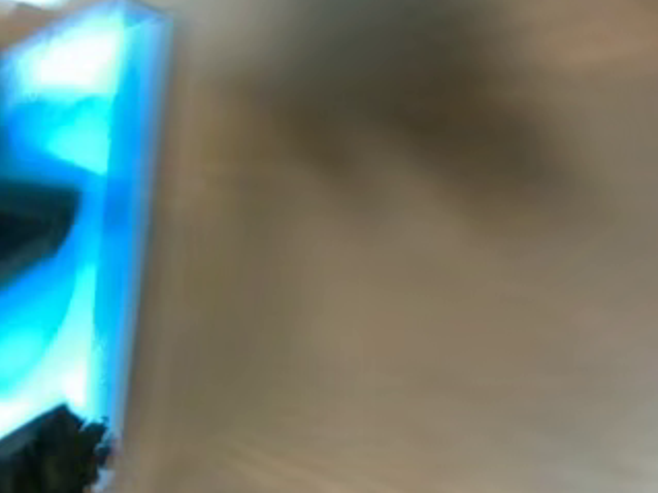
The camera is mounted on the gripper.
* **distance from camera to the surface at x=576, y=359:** 0.24 meters
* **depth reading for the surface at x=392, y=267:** 0.31 meters
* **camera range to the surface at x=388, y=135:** 0.32 meters
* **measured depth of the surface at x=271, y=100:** 0.40 meters
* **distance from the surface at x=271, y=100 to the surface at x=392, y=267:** 0.15 meters
